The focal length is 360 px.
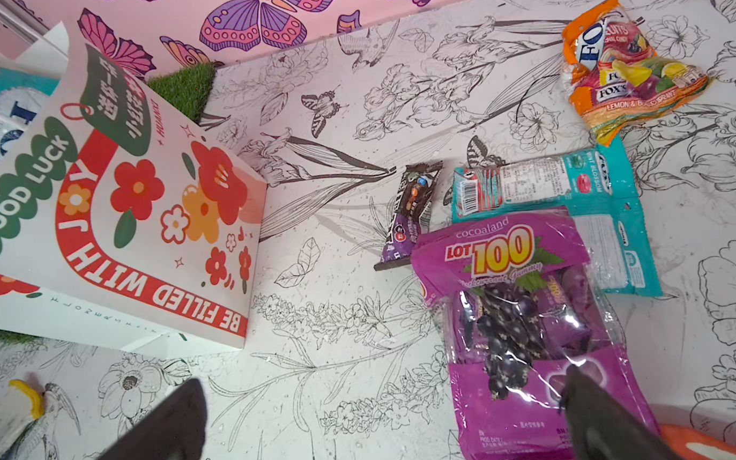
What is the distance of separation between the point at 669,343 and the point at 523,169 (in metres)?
0.174

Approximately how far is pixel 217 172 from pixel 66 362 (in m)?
0.350

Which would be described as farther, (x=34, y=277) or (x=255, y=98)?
(x=255, y=98)

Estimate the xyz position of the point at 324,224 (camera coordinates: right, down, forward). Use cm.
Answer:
(-5.3, -0.8, 45.3)

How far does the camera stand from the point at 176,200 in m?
0.338

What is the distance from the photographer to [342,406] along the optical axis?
0.361 metres

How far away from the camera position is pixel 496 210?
1.122ft

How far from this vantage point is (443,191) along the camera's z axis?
409mm

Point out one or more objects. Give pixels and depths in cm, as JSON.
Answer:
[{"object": "table", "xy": [323, 212], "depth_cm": 46.1}, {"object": "purple grape packet", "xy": [520, 313], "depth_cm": 24.8}]

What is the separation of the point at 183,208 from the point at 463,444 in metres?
0.303

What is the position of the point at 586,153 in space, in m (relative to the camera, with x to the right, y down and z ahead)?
(0.208, -0.068, 0.329)

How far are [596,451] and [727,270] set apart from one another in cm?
31.0

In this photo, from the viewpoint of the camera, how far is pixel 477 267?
0.273 m

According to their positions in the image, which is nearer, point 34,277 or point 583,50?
point 34,277

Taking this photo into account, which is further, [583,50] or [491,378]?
[583,50]

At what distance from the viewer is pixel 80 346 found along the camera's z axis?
528mm

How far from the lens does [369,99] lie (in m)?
0.511

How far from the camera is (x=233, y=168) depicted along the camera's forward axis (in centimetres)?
44.0
